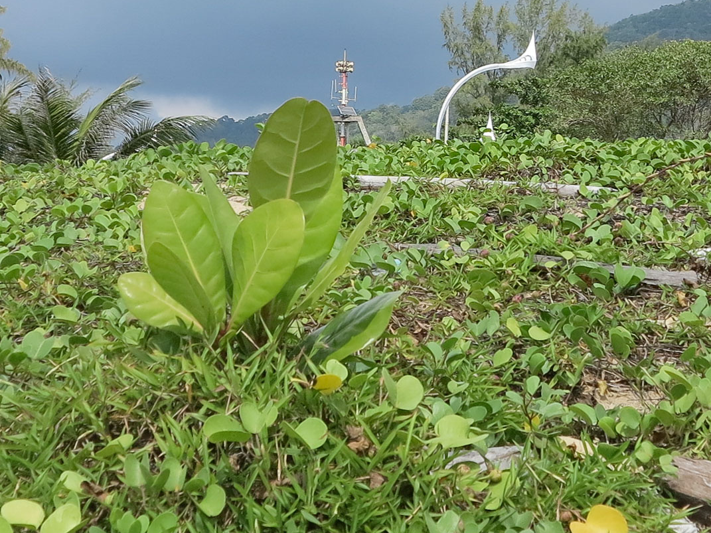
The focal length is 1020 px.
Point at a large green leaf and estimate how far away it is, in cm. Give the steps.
Location: (317, 237)
Opposite edges: (283, 311), (339, 168)
Size in pixels = sqrt((339 - 283)^2 + (311 - 168)^2) = 154 px
True size: about 26.7 cm
Distance = focal length * true size / size in pixels = 1020 * 26.7 / 154 = 176.8 cm
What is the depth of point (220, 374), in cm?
172.3
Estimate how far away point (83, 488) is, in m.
1.653
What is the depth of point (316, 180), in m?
1.771
